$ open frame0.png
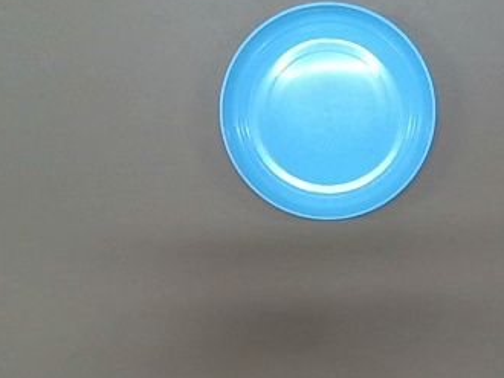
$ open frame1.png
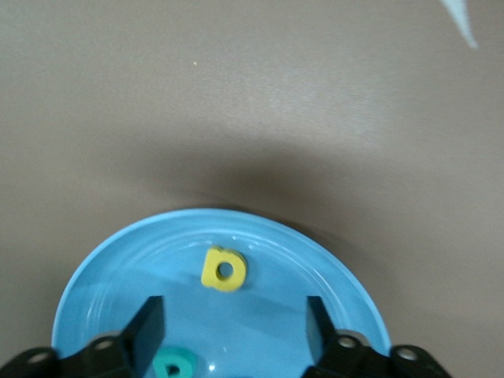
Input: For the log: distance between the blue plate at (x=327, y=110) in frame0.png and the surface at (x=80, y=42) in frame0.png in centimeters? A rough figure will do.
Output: 24 cm.
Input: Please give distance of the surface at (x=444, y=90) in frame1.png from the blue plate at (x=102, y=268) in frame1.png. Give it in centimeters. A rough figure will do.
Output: 21 cm.
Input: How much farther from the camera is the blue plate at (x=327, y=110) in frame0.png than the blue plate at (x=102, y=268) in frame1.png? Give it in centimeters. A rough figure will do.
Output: 38 cm.
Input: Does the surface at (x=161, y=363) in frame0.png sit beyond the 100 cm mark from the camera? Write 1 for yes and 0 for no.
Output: 0
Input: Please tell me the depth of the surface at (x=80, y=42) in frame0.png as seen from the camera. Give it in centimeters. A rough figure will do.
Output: 58 cm.
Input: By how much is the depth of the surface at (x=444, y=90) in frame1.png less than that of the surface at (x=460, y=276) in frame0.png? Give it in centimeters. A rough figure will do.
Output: 40 cm.
